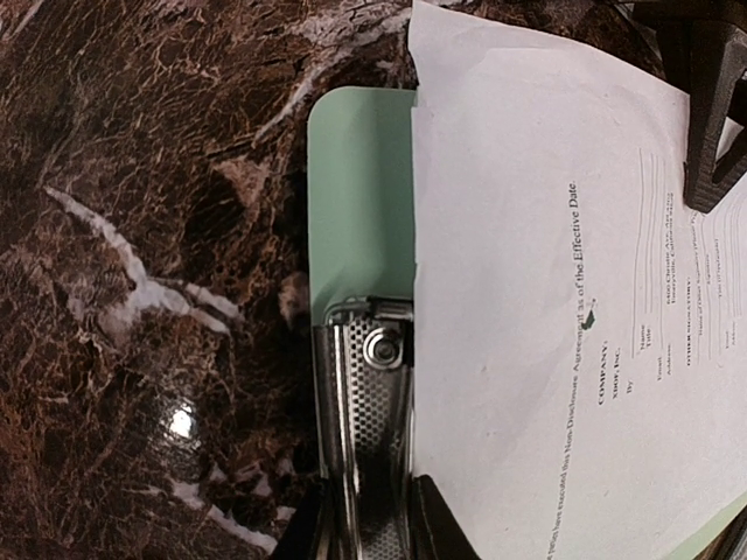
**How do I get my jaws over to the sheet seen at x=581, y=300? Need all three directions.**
Right by 62 mm / up by 39 mm / forward by 33 mm.

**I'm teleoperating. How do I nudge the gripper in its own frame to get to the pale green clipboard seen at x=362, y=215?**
Left by 3 mm / up by 63 mm / forward by 31 mm.

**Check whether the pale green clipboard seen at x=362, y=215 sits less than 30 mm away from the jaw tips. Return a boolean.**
False

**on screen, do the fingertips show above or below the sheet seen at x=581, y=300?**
Below.

